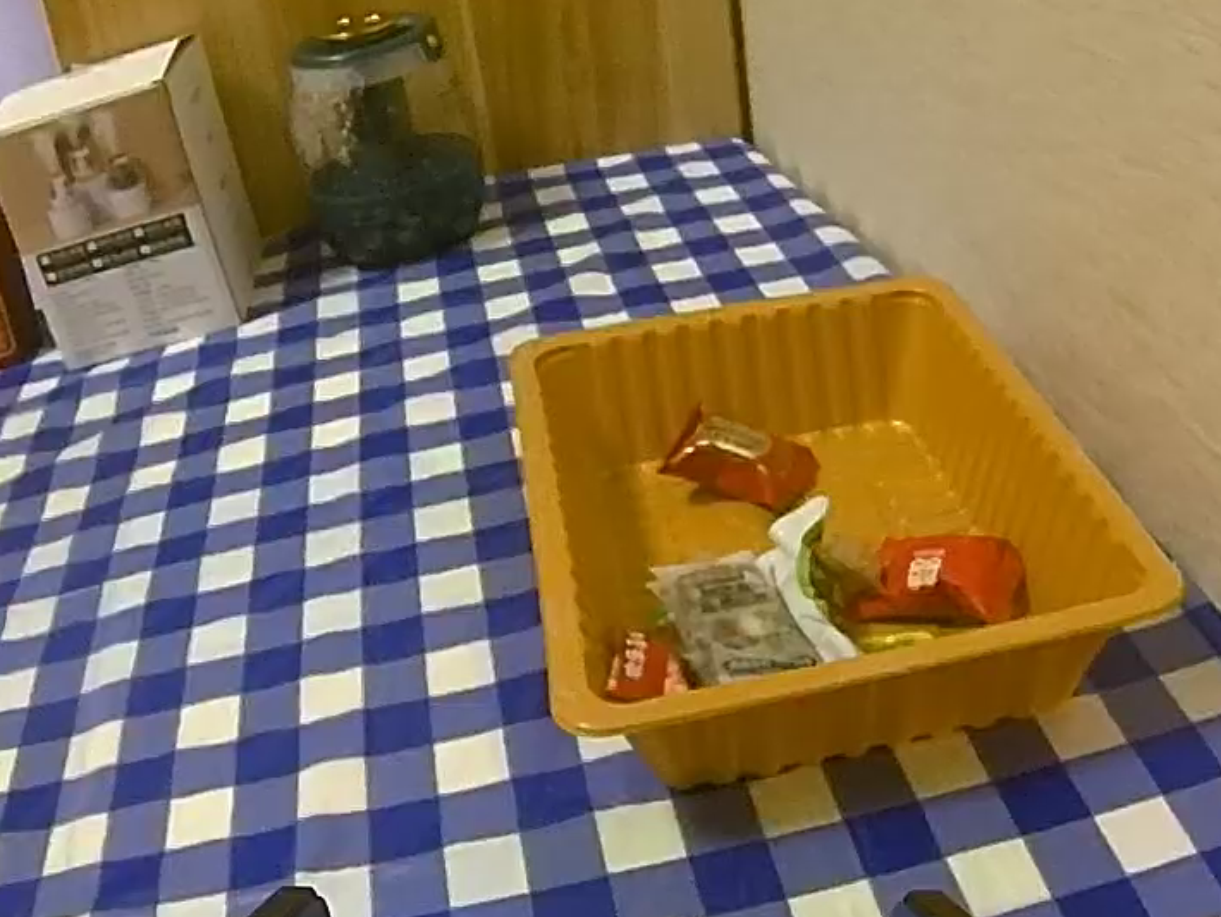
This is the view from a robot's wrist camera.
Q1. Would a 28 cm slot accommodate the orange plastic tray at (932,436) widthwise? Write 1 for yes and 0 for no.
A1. 1

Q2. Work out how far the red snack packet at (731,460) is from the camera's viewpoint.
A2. 579 mm

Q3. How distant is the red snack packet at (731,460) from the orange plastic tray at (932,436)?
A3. 101 mm

